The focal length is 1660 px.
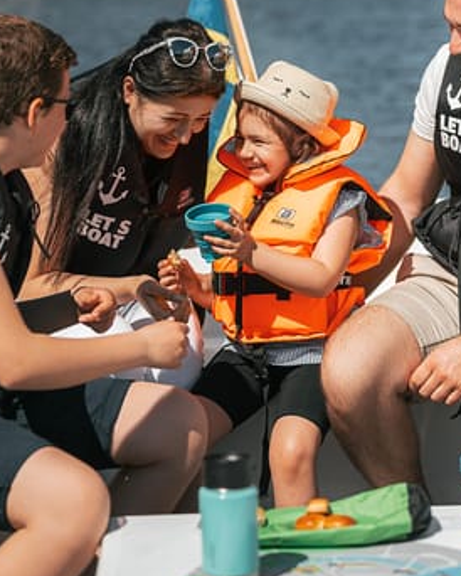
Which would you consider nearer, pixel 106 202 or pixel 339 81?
pixel 106 202

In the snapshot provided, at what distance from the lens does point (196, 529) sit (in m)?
2.43

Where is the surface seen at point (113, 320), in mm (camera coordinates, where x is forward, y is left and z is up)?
(3238, 227, -64)

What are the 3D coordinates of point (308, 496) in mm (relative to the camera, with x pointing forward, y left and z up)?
(3226, -151, -401)

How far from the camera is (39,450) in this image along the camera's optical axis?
264 cm

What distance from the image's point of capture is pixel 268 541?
2.35 meters

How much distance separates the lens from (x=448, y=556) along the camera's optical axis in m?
2.31

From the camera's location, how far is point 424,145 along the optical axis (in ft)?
12.0

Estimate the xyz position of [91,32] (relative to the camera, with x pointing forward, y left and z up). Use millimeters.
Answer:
(34822, 2937, 5382)

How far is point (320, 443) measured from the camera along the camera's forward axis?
327 centimetres

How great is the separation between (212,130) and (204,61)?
1.44m

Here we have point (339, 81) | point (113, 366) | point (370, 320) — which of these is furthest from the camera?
point (339, 81)

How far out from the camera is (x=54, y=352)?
2.59 m

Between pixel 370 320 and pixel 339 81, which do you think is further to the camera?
pixel 339 81

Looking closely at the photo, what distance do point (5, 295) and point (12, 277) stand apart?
0.35m

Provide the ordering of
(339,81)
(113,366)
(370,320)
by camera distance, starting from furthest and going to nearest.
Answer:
1. (339,81)
2. (370,320)
3. (113,366)

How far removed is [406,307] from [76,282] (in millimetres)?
665

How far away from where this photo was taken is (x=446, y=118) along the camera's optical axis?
3.52 m

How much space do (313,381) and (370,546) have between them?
3.15 feet

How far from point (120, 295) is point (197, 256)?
1.10 metres

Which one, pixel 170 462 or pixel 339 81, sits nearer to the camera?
pixel 170 462

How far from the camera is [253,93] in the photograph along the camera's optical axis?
3.30 meters

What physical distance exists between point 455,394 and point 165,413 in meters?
0.54
